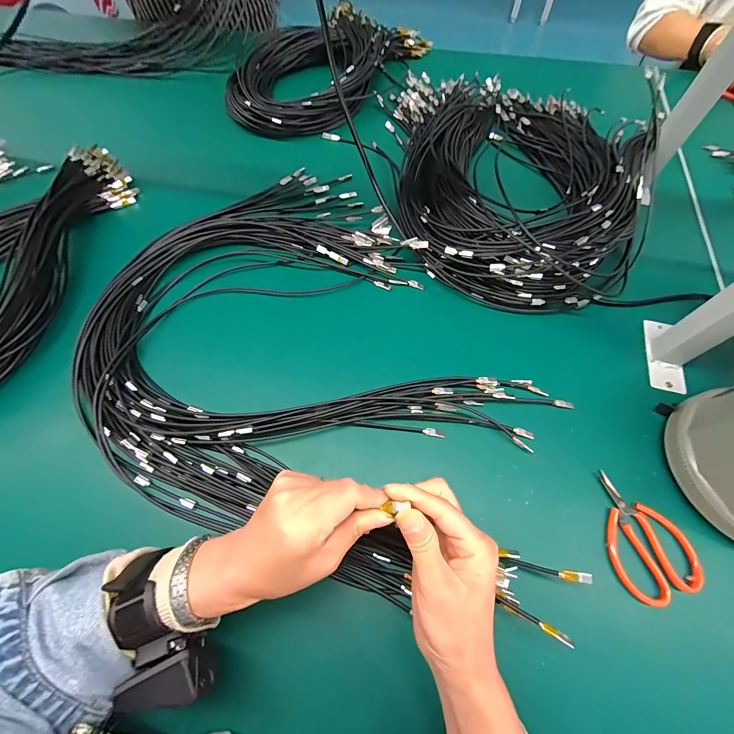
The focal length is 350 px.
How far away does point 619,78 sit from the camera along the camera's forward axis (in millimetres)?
808

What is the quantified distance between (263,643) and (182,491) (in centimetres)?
16.2

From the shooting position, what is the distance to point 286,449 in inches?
15.23

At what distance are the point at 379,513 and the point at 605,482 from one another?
273 mm

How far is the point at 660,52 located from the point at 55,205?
125.4 cm

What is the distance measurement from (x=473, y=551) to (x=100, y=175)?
2.441 ft

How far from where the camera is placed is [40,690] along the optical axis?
227 millimetres

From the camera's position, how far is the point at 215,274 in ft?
1.653

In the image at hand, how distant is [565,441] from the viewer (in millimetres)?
387

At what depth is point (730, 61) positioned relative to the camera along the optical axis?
1.403 ft

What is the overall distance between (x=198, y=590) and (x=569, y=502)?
1.124 ft

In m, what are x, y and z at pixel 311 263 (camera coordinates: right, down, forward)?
(-0.081, -0.152, 0.511)

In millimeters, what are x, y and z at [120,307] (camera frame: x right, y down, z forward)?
(-325, -78, 461)

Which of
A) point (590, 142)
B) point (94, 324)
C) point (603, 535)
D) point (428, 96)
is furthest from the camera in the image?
point (428, 96)

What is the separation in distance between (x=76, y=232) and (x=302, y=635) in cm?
61.7

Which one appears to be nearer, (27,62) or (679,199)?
(679,199)

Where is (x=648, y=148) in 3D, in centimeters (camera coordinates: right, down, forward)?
(42.5, -32.9, 52.8)

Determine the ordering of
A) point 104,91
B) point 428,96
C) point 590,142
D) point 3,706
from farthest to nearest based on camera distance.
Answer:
point 104,91, point 428,96, point 590,142, point 3,706

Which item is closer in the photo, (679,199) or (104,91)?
(679,199)

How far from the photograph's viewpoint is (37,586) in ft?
0.849

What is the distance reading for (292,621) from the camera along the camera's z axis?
0.313m

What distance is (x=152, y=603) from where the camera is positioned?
0.787 ft

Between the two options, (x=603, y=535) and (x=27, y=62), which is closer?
(x=603, y=535)
